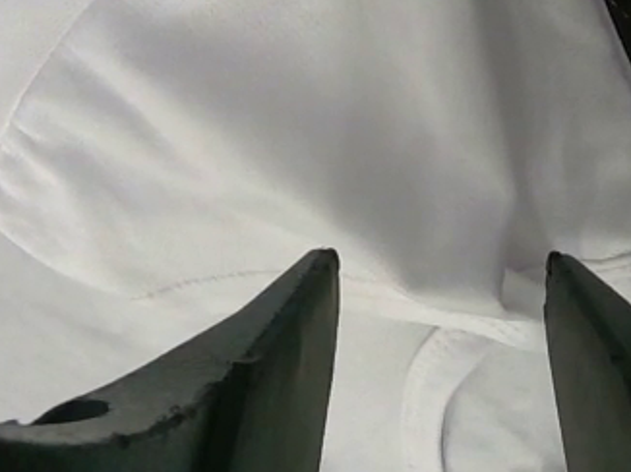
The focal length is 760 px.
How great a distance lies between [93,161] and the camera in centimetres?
20.7

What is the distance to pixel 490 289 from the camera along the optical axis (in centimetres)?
18.1

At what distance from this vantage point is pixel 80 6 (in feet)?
0.590

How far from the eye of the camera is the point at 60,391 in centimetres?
31.6

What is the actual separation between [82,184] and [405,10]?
0.106m

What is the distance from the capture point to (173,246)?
0.220 metres

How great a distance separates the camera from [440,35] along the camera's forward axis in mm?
149

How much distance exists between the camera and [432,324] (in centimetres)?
20.2

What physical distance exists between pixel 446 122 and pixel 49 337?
19.4 cm

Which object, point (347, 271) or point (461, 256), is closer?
point (461, 256)

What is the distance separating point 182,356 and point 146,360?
0.184 meters

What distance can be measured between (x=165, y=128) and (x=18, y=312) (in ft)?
0.458

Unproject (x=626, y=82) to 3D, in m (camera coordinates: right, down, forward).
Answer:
(0.063, -0.031, 0.144)

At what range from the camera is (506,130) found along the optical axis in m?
0.158

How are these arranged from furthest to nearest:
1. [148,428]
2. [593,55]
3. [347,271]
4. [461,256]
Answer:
[347,271] > [461,256] > [593,55] > [148,428]

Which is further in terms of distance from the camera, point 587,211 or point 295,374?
point 587,211

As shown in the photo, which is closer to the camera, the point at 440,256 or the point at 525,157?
the point at 525,157

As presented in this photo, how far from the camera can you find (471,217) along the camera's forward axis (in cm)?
17.1

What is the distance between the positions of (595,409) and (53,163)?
0.529 ft

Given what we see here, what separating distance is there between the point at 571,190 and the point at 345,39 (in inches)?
2.34

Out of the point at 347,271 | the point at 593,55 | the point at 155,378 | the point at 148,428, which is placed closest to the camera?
the point at 148,428

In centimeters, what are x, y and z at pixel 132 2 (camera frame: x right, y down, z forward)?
(-4.0, -5.2, 17.2)

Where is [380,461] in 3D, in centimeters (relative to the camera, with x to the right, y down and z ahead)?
(2.2, 7.4, 25.6)
